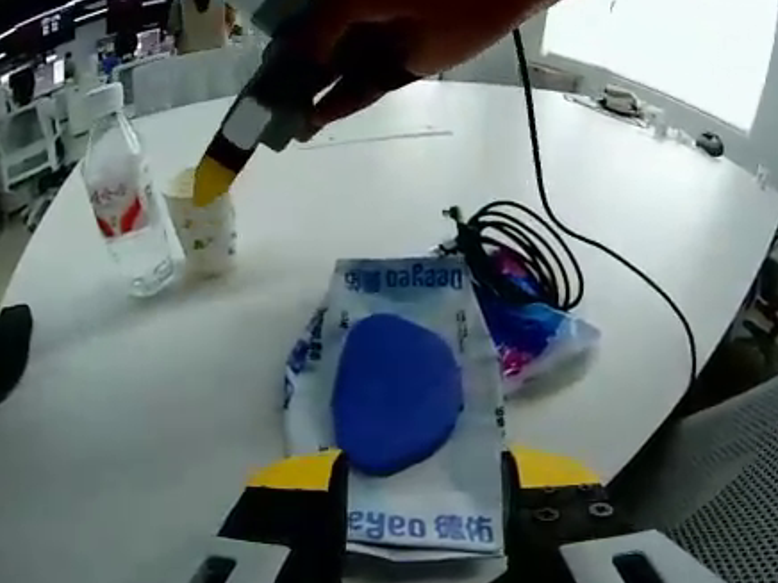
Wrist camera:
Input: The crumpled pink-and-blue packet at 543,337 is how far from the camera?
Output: It's roughly 23.5 centimetres from the lens.
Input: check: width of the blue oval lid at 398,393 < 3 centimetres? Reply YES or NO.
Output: NO
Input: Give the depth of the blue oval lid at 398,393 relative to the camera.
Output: Maybe 21.0 centimetres.
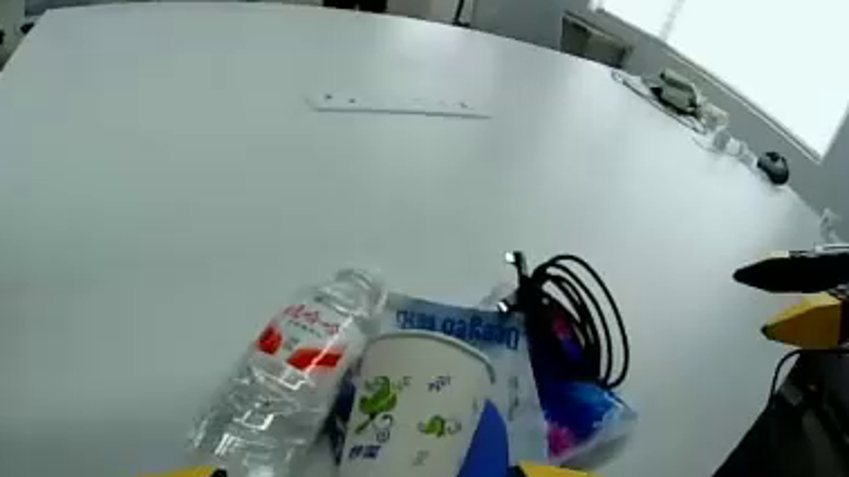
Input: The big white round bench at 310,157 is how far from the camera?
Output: It's roughly 47.3 centimetres from the lens.
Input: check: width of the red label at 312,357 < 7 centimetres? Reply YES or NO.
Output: YES
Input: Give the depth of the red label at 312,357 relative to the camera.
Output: Maybe 23.0 centimetres.
